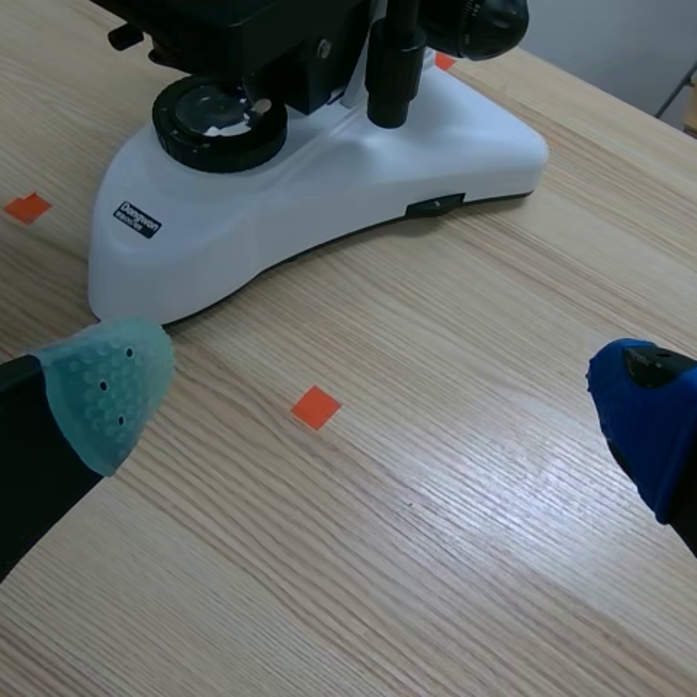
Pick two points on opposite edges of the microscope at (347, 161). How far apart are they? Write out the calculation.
Actual size: about 25.7 cm
Endpoints: (112, 161), (545, 161)
Size in pixels = 545 - 112 = 433 px
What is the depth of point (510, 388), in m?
0.33
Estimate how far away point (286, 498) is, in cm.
27.7
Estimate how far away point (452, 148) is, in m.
0.34
